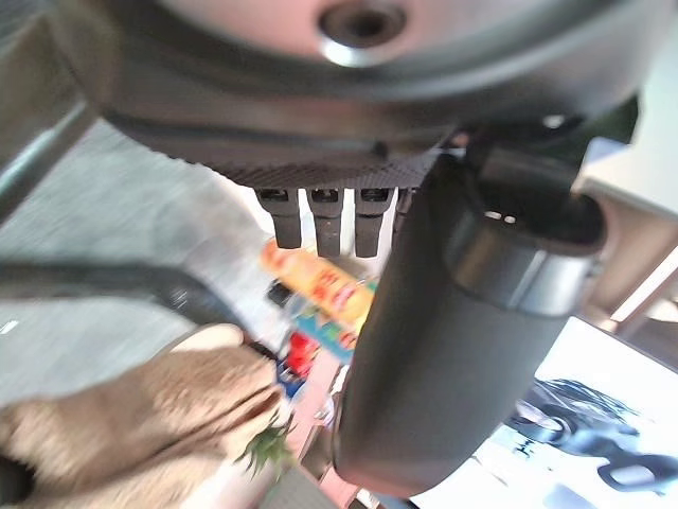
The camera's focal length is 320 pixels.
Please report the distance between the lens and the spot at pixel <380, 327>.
7.4 centimetres

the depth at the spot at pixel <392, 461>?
8.1 centimetres

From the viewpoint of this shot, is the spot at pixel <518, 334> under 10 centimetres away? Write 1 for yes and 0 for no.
1

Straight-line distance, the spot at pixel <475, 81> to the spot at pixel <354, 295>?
41.7 centimetres

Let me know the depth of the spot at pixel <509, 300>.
5.5 centimetres

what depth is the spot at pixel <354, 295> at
46.1 centimetres

